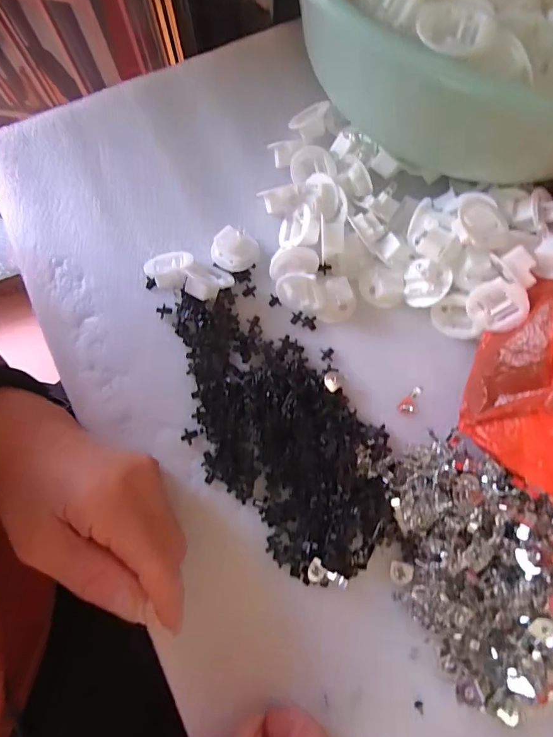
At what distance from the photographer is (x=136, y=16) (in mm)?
369

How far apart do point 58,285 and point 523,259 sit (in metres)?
0.302

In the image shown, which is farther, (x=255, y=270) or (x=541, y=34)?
(x=255, y=270)

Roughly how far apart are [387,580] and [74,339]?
0.832 ft

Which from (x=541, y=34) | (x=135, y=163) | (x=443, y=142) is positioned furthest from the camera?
(x=135, y=163)

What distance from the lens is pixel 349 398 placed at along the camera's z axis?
0.278 m

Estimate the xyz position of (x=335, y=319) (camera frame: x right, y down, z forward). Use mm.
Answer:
(40, -34, 289)

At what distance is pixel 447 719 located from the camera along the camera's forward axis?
0.245m

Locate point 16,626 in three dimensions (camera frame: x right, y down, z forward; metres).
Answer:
(-0.196, 0.194, 0.329)

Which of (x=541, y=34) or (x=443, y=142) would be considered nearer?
(x=541, y=34)

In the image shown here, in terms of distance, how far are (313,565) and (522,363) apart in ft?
0.544

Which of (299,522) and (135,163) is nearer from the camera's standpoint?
(299,522)

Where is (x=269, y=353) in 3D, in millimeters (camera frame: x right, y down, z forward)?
(-5, -11, 282)

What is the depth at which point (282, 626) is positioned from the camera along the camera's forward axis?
0.843 ft

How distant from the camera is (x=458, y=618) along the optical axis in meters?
0.249

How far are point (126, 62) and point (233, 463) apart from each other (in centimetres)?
42.6

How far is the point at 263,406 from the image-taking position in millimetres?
268

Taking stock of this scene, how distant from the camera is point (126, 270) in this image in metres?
0.299

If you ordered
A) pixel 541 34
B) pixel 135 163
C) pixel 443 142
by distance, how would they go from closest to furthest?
1. pixel 541 34
2. pixel 443 142
3. pixel 135 163

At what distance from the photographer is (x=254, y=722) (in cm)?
23.7

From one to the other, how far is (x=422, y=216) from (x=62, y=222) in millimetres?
254

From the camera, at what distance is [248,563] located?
0.858ft

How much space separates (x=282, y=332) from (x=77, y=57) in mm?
396
